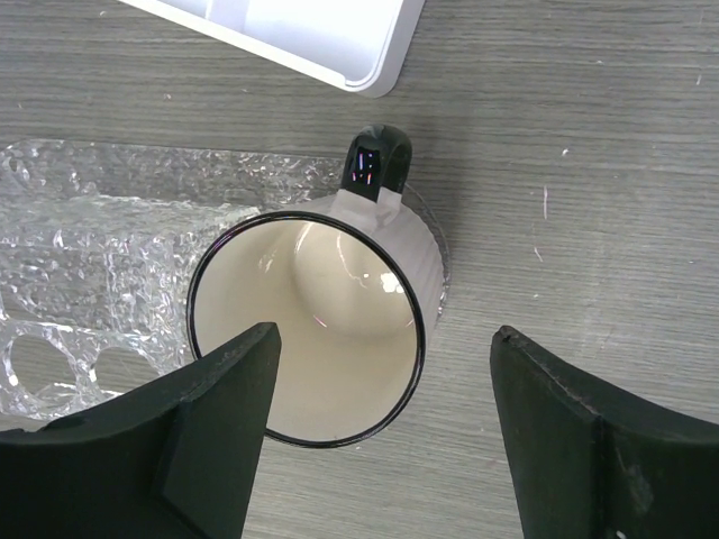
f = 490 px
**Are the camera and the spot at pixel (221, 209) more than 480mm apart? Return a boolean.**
False

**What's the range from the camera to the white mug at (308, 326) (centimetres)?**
25.1

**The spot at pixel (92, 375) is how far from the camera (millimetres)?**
227

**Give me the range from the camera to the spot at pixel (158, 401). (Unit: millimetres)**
88

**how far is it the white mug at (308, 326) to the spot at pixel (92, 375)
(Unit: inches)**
3.9

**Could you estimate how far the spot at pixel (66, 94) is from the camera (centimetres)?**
28.4

